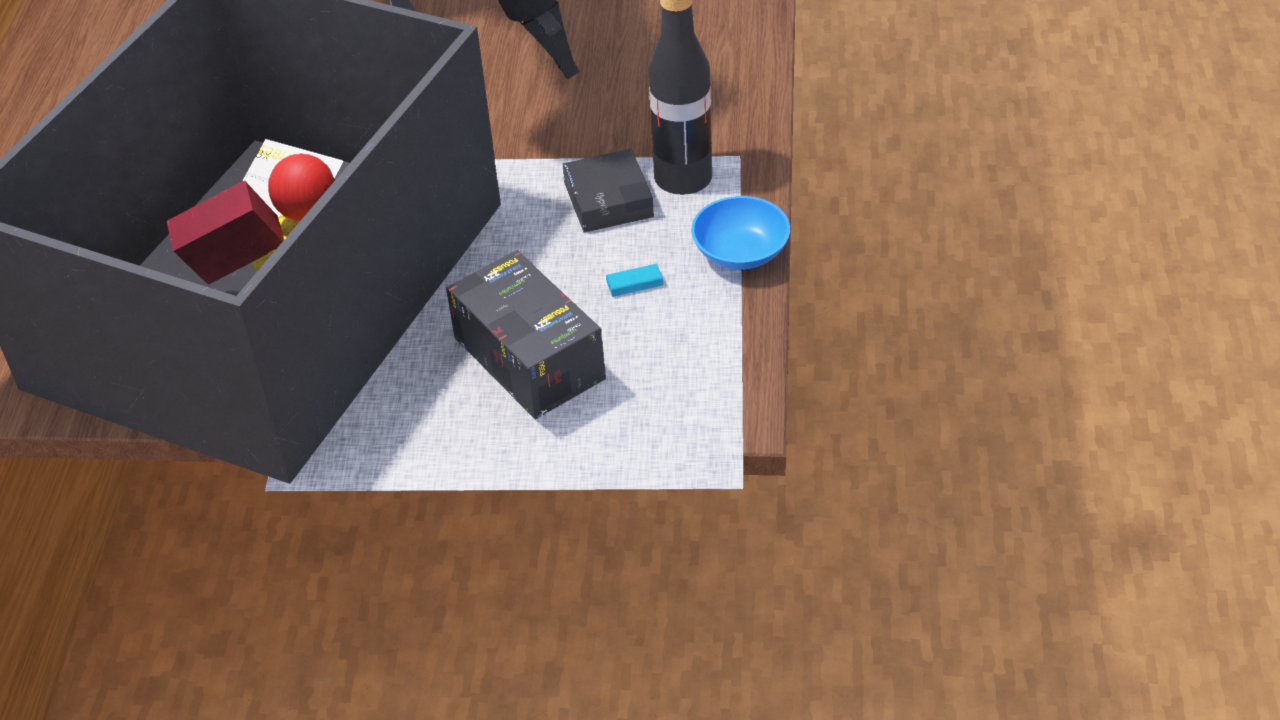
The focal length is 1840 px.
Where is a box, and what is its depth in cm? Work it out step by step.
Pixel: (527, 333)
Edge pixels: (469, 275), (585, 390)
Apparent span = √((585 - 469)² + (390 - 275)²) = 163 px
Real span ≈ 15.2 cm
Depth = focal length × real span / apparent span = 1840 × 15.2 / 163 = 171.6 cm
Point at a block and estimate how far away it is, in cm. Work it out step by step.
Pixel: (225, 232)
Edge pixels: (180, 256), (271, 208)
Apparent span = √((271 - 180)² + (256 - 208)²) = 103 px
Real span ≈ 9.4 cm
Depth = focal length × real span / apparent span = 1840 × 9.4 / 103 = 167.9 cm
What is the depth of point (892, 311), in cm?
267.9
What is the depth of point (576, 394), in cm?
167.4
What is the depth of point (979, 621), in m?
2.293
